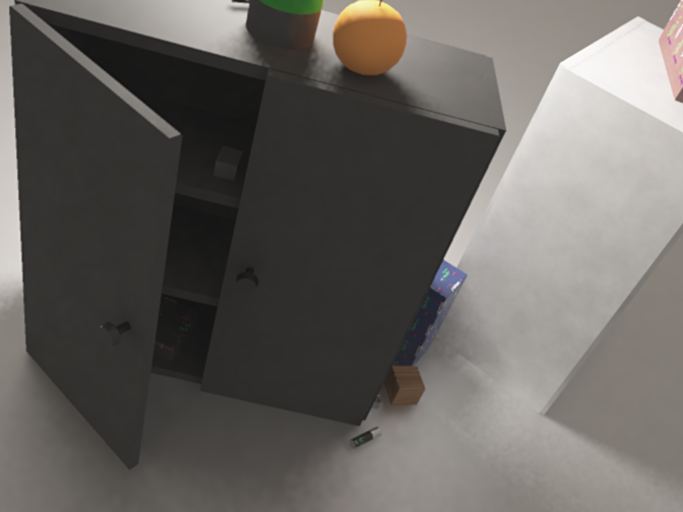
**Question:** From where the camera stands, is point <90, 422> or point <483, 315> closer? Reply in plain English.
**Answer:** Point <90, 422> is in front.

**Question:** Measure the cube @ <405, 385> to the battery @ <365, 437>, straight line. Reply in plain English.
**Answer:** About 10.4 centimetres, straight-line.

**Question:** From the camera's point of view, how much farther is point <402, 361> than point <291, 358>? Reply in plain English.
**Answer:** 19.2 centimetres farther.

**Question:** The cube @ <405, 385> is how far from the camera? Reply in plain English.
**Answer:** It's 110.8 centimetres away.

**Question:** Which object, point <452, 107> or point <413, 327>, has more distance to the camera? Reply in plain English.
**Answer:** Point <413, 327> is the farther one.

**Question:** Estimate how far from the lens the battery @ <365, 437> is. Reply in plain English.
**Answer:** Roughly 105.7 centimetres from the viewpoint.

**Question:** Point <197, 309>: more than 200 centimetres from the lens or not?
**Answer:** no

